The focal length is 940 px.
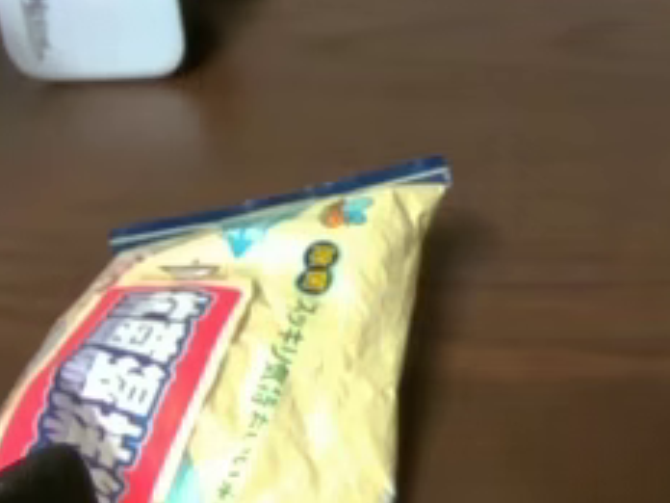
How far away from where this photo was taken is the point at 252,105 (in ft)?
1.55

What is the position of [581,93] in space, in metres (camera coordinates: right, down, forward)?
(0.120, -0.077, 0.446)

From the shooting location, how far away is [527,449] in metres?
0.28

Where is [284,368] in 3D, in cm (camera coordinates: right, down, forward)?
(-1.2, 3.1, 26.7)

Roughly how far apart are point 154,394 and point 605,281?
16.4 centimetres

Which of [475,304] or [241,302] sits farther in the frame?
[475,304]

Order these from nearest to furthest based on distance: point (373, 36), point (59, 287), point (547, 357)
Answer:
point (547, 357) < point (59, 287) < point (373, 36)

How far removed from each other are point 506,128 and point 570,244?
92 mm

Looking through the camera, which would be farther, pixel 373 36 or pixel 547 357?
pixel 373 36

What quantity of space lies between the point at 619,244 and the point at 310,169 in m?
0.14

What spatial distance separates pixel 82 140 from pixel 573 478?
0.29 metres

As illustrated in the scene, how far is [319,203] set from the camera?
1.020 ft

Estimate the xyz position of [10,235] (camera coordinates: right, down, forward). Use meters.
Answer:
(-0.124, -0.007, 0.409)

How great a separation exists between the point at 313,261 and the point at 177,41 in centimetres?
23.3

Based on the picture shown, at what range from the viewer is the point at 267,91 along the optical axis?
482 mm

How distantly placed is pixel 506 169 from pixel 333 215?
4.99 inches

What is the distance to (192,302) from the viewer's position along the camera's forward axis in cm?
28.0

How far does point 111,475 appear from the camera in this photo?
25.1 centimetres

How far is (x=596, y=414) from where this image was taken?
0.951ft

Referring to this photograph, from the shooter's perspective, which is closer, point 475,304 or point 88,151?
point 475,304

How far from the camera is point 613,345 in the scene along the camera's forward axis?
31.1 cm

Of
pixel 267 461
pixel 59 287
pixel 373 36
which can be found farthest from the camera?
pixel 373 36

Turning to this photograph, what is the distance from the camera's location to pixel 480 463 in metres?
0.28
